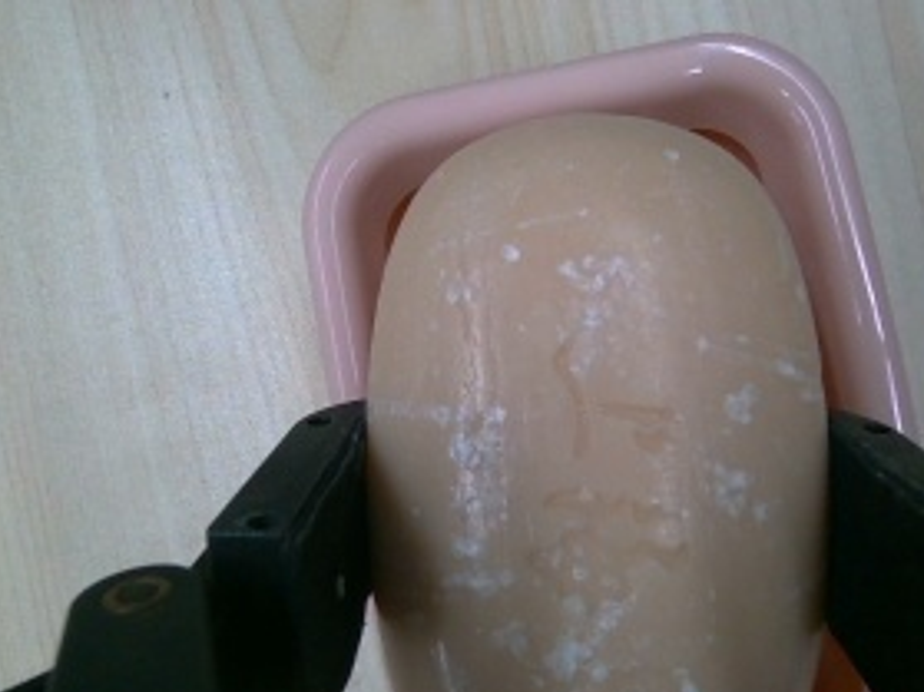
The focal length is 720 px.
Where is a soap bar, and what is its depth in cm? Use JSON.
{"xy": [597, 471], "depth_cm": 6.9}
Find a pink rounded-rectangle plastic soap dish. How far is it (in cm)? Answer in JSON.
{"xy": [723, 87], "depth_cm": 10.9}
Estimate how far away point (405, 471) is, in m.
0.075
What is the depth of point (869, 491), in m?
0.075
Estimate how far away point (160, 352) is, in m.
0.143
